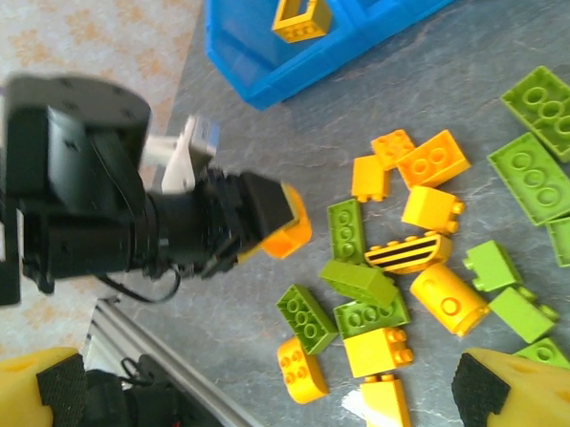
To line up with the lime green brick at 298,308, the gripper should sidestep right.
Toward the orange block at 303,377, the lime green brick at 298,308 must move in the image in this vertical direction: down.
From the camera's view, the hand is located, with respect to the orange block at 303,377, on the left.
